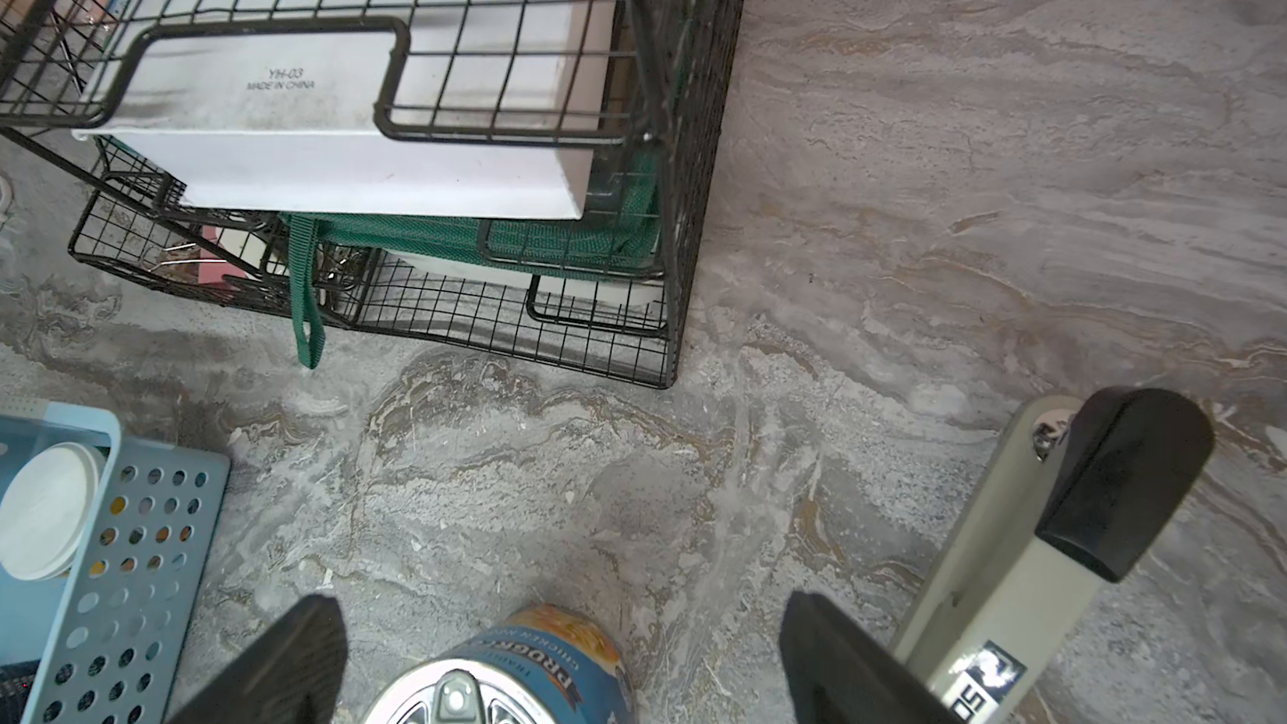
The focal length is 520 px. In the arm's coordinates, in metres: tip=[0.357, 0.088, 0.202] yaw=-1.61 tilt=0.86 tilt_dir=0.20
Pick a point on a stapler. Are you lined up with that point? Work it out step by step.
Stapler: at (1025, 590)
Where the gripper would land if lowered straight down: (667, 569)
Error right in the image ≈ 0.133 m
Error up in the image ≈ -0.002 m
Image right, in the arm's axes = (cos(yaw), sin(yaw)) = (cos(-1.61), sin(-1.61)) = (-0.039, -0.999)
Image up, in the arm's axes = (-sin(yaw), cos(yaw)) = (0.999, -0.039)
Move = error right × image right + error up × image up = 0.133 × (-0.039, -0.999) + (-0.002) × (0.999, -0.039) = (-0.007, -0.133) m
Goal = tip + move = (0.357, 0.088) + (-0.007, -0.133) = (0.350, -0.045) m
Distance to move = √((-0.007)² + (-0.133)²) = 0.133 m
Lined up (within 0.02 m)? 0.133 ≥ 0.02, so no
